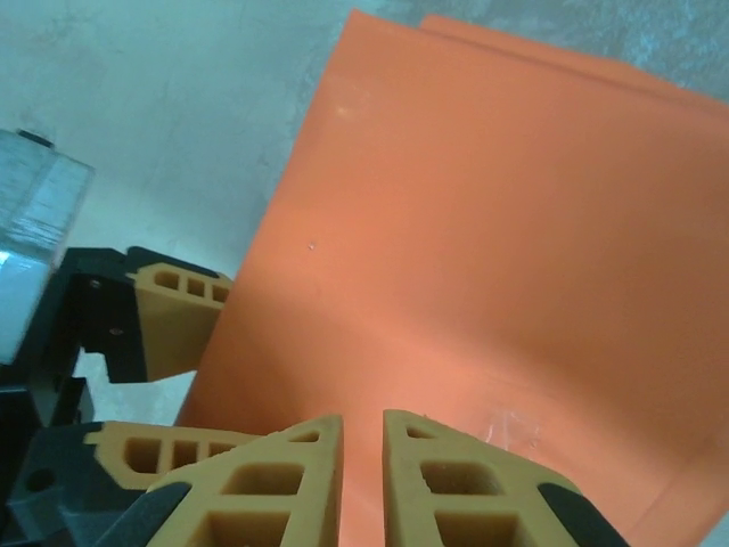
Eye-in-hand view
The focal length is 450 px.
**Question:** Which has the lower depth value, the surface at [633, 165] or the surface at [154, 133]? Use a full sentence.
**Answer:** The surface at [633, 165] and the surface at [154, 133] differ in depth, and the closer of them is the surface at [633, 165].

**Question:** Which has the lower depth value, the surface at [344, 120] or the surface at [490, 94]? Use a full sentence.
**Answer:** The surface at [344, 120] and the surface at [490, 94] differ in depth, and the closer of them is the surface at [490, 94].

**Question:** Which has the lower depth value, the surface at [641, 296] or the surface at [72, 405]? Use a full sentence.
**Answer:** The surface at [641, 296] and the surface at [72, 405] differ in depth, and the closer of them is the surface at [641, 296].

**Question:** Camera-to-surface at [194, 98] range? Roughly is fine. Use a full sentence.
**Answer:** Seen from the camera, the surface at [194, 98] lies at a depth of 30 centimeters.

